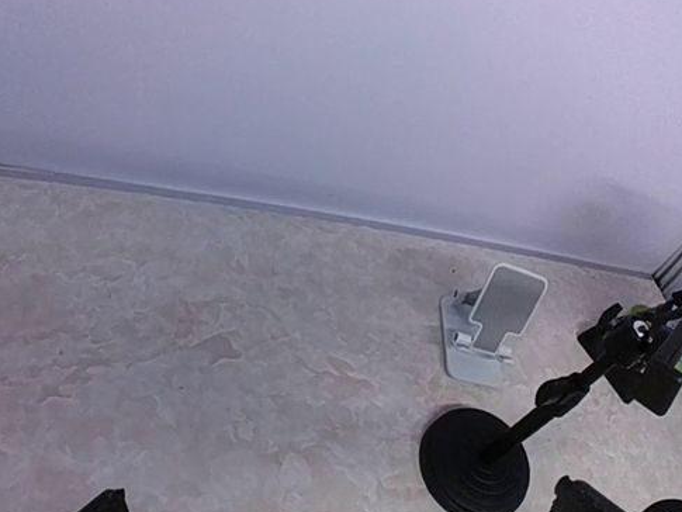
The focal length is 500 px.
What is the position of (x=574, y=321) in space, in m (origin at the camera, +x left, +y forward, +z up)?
(-0.318, 0.623, -0.087)

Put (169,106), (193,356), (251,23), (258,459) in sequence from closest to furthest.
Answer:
(258,459)
(193,356)
(251,23)
(169,106)

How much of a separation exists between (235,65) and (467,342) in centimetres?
36.4

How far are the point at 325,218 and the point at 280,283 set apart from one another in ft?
0.469

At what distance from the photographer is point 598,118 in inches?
22.58

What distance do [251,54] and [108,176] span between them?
224 millimetres

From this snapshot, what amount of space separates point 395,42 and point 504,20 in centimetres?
12.1

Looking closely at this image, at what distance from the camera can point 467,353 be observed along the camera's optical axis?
1.668 feet

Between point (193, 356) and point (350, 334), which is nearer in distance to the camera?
point (193, 356)

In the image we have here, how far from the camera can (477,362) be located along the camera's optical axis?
0.507 meters

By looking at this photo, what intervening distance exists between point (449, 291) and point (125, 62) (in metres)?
0.438

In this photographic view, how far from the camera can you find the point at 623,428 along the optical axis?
0.512m

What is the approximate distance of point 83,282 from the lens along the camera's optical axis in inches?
16.25

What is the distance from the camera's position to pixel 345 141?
0.558m

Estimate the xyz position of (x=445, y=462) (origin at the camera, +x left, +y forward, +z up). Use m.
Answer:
(-0.089, 0.393, -0.175)

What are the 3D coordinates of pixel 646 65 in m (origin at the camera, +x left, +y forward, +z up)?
(-0.387, 0.518, 0.245)

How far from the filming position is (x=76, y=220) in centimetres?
45.8

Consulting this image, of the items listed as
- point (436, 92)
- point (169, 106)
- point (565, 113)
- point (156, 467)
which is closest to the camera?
point (156, 467)

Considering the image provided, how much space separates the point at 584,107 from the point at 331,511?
0.539 m

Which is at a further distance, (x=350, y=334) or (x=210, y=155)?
(x=210, y=155)

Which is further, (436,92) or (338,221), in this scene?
(338,221)

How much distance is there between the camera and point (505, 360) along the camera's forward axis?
0.523 metres

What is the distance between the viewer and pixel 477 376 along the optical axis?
1.617 feet
